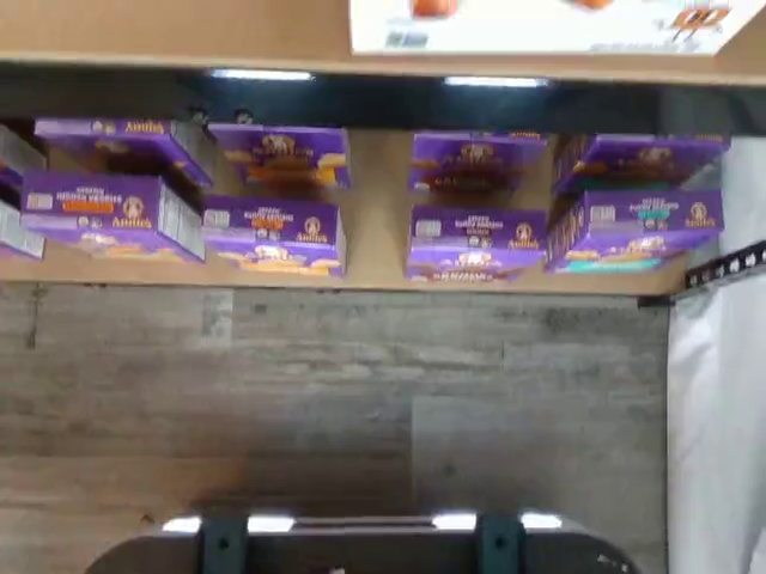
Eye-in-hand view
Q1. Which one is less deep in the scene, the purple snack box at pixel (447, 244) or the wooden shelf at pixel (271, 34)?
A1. Looking at the purple snack box at pixel (447, 244) and the wooden shelf at pixel (271, 34), what sits nearer the lens is the wooden shelf.

